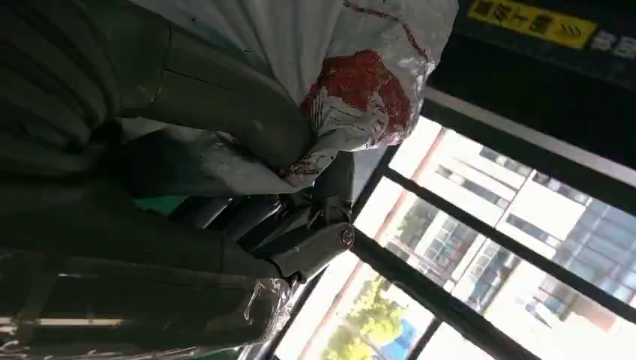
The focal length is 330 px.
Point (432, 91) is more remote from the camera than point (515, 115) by 4 cm.
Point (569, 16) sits 26 cm from the camera.
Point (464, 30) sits 29 cm from the camera.
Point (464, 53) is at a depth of 29 cm.
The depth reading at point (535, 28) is 27 cm.
